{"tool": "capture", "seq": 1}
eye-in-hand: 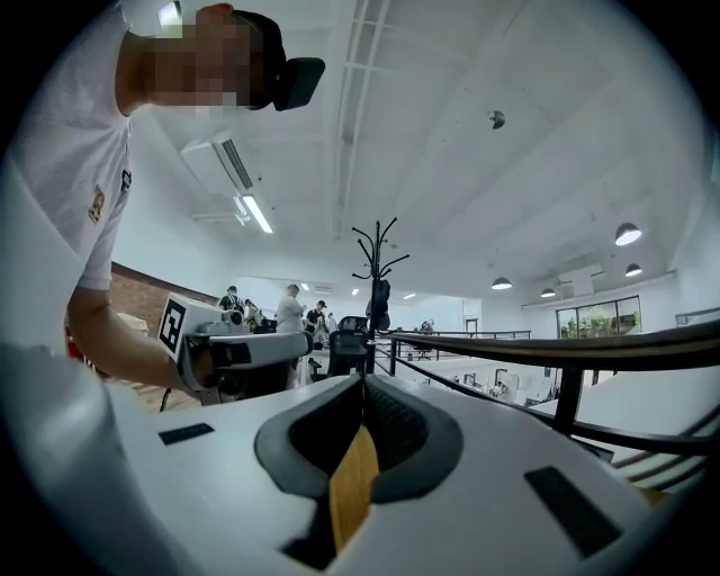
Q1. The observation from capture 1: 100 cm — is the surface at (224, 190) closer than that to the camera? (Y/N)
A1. N

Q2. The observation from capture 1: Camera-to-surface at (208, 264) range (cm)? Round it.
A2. 363

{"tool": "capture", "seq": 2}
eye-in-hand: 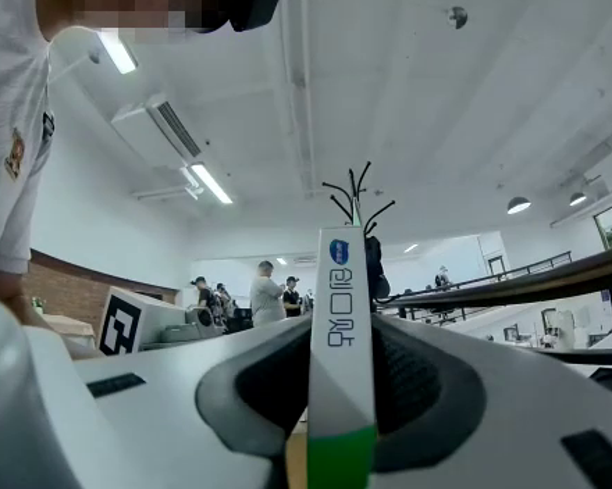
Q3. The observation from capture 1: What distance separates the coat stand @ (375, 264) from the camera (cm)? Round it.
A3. 108

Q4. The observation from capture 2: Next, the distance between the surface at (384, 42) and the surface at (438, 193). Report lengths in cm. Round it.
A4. 414

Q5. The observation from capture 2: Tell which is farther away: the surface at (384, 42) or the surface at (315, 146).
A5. surface at (315, 146)

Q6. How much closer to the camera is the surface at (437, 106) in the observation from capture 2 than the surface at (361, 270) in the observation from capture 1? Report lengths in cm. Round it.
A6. 236

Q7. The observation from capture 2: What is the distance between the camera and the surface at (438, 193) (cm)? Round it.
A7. 480

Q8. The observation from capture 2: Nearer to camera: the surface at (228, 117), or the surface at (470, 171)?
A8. surface at (228, 117)

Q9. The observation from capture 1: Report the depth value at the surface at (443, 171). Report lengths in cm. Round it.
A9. 272

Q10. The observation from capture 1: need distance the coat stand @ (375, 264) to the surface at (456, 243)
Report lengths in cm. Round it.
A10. 503

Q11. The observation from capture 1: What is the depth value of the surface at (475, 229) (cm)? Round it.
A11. 414

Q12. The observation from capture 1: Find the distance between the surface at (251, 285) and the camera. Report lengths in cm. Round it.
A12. 503

